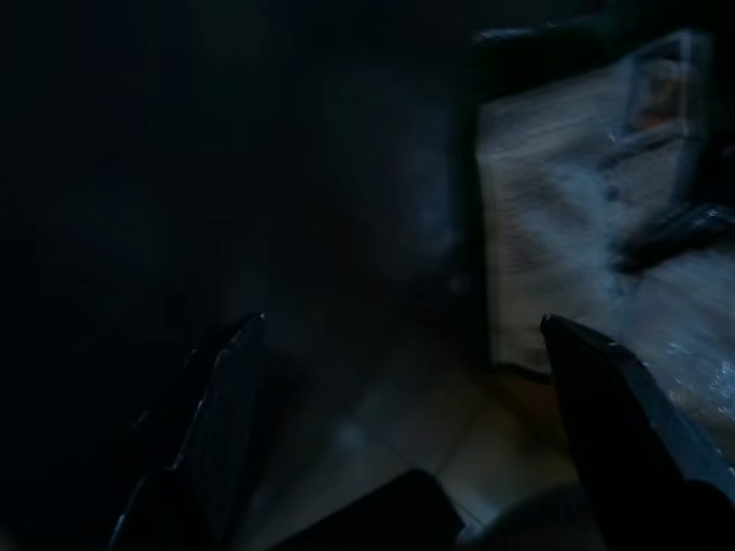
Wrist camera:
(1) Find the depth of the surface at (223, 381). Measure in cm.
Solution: about 8.5 cm
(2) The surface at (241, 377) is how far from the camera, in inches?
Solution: about 3.7 in
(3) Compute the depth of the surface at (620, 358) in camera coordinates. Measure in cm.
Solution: about 8.4 cm
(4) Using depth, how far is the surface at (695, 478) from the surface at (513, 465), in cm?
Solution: about 94.6 cm
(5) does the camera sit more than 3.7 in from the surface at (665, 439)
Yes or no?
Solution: no
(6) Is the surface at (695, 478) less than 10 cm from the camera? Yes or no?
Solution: yes
